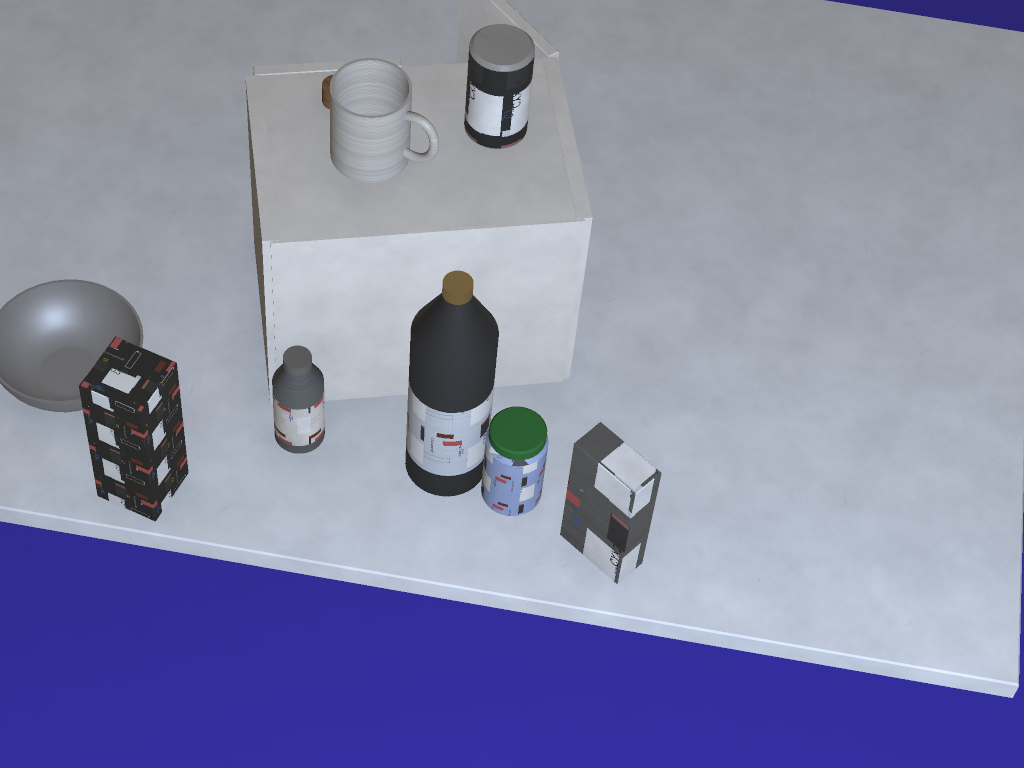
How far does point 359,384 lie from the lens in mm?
2336

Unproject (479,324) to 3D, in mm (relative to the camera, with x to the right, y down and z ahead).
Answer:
(-32, -58, 2094)

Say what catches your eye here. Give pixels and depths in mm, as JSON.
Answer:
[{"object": "bowl", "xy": [60, 339], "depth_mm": 2371}]

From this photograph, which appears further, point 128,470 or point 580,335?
point 580,335

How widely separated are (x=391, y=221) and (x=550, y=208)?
163 mm

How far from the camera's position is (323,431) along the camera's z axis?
7.580 feet

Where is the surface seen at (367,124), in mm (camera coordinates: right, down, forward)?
(-142, -256, 2107)

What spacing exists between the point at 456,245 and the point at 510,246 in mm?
56

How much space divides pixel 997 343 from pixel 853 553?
34.9cm

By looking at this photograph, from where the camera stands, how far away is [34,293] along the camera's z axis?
92.38 inches

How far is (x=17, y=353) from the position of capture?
234.3cm

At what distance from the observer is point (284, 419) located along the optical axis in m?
2.263

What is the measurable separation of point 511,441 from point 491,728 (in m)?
0.814

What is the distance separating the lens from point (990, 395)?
2.414 meters

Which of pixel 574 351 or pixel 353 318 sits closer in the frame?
pixel 353 318

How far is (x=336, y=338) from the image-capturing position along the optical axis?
89.09 inches

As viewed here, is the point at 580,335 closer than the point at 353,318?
No

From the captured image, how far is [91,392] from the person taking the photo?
6.885 feet
